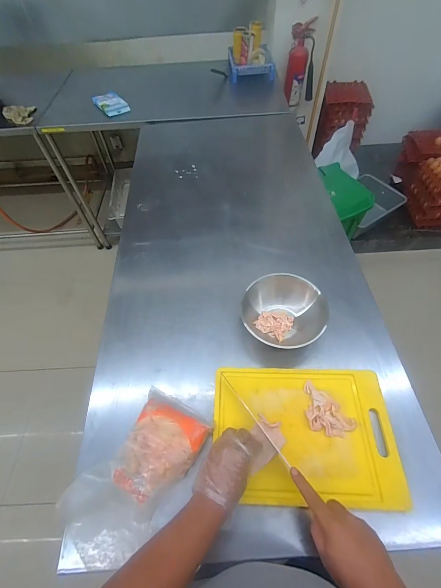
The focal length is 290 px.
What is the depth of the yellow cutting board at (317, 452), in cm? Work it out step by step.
Edges: (213, 439), (395, 439)
Real size ≈ 36.0 cm
Apparent size = 395 - 213 = 182 px
Depth = focal length · real size / apparent size = 290 · 36.0 / 182 = 57.4 cm
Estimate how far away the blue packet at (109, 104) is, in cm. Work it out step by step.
Edges: (92, 97), (130, 111)
Real size ≈ 20.2 cm
Apparent size = √((130 - 92)² + (111 - 97)²) = 40 px
Depth = focal length · real size / apparent size = 290 · 20.2 / 40 = 146.4 cm
